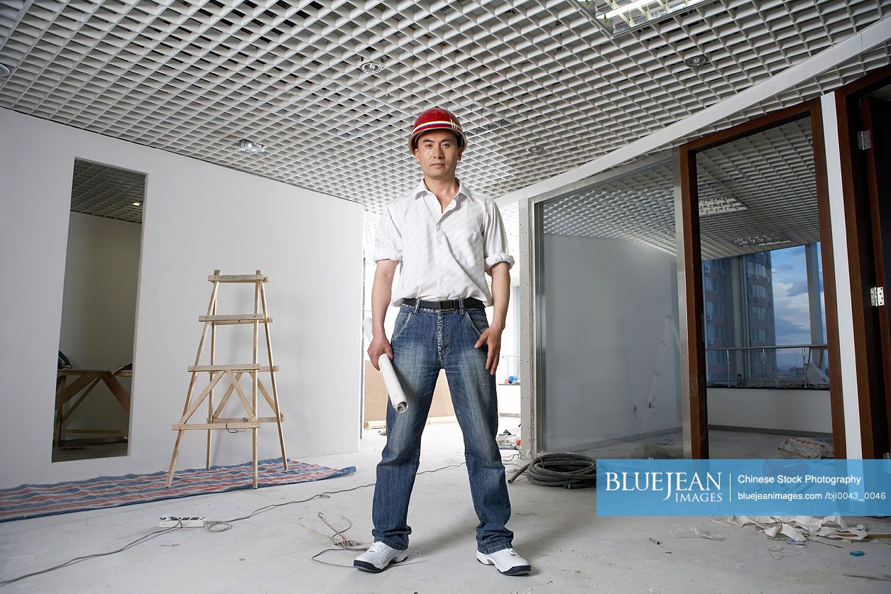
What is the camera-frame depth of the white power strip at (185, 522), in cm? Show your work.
Edges: (158, 521), (206, 521)
Actual size across the view ≈ 22.4 cm
Apparent size = 206 − 158 = 48 px
Focal length ≈ 570 px
Depth = focal length × actual size ÷ apparent size = 570 × 22.4 ÷ 48 = 266.0 cm
